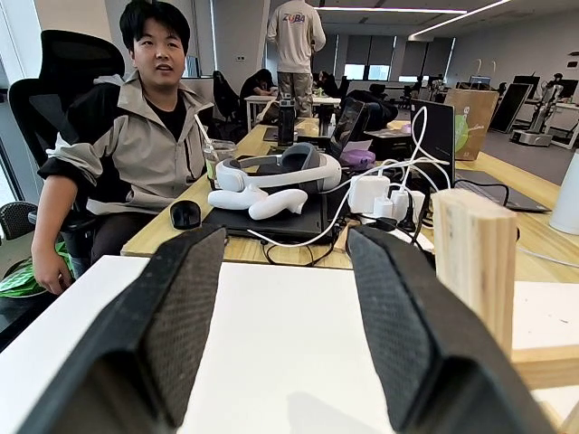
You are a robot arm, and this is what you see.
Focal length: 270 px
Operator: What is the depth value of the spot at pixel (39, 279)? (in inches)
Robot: 27.8 in
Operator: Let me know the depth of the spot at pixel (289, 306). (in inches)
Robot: 14.5 in
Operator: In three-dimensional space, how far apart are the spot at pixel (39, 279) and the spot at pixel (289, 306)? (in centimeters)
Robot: 72.8 cm
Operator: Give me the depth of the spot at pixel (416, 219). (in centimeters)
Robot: 54.4 cm
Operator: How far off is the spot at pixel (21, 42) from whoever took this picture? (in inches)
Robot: 39.3 in
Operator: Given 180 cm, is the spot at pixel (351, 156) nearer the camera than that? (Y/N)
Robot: Y
